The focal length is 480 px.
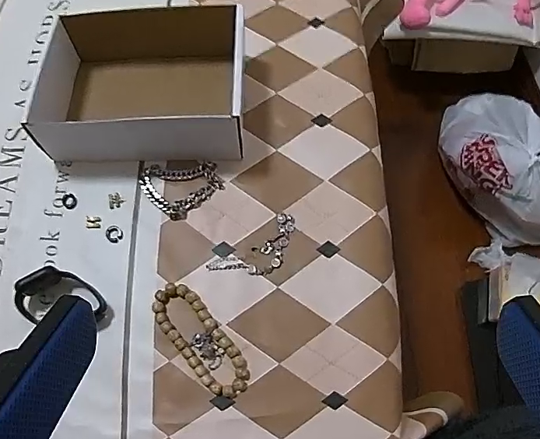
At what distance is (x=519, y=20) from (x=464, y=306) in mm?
557

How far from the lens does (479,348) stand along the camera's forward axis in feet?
2.491

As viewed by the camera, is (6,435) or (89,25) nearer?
(6,435)

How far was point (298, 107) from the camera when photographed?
43.3 centimetres

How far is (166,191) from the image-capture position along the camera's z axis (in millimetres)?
406

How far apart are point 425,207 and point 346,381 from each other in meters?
0.584

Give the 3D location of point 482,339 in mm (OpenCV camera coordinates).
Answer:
(365, 218, 763)

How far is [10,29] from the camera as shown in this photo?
1.560 ft

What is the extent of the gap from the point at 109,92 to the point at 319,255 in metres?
0.254

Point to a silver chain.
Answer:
(181, 188)

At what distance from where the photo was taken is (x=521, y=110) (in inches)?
30.47

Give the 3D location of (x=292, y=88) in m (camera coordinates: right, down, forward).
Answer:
(0.021, -0.123, 0.441)

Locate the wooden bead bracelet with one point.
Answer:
(201, 348)

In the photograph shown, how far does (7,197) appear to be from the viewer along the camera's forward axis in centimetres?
40.3

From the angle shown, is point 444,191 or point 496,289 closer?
point 496,289

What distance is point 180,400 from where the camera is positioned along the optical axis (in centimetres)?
34.7

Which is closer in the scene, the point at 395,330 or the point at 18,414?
the point at 18,414

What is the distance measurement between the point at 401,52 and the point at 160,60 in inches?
23.59

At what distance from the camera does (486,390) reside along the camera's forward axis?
0.731 meters
